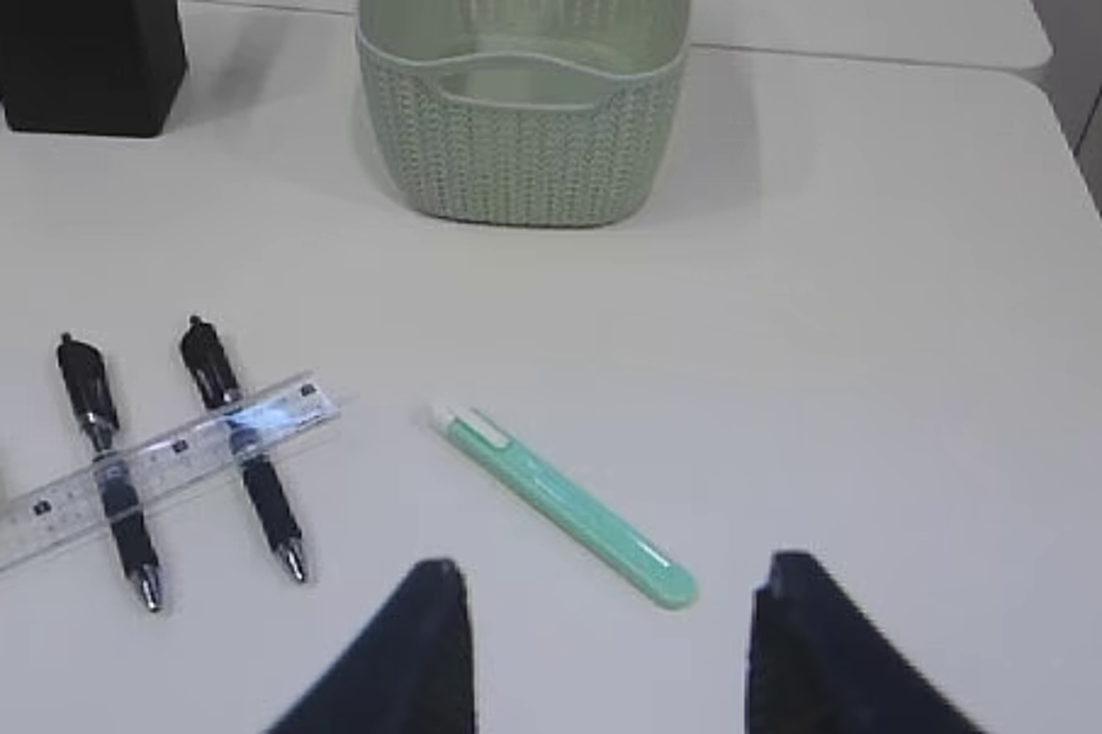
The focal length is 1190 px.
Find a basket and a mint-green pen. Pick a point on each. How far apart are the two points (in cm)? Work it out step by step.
Basket: at (524, 32), depth ≈ 70.7 cm
Mint-green pen: at (475, 433), depth ≈ 46.4 cm
Gap across the image ≈ 21.8 cm
Depth gap = 70.7 - 46.4 = 24.3 cm
Straight-line distance = √(gap across the image² + depth gap²) = √(21.8² + 24.3²) = 32.6 cm
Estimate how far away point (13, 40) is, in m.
0.573
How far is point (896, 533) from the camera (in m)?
0.457
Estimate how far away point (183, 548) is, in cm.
42.9
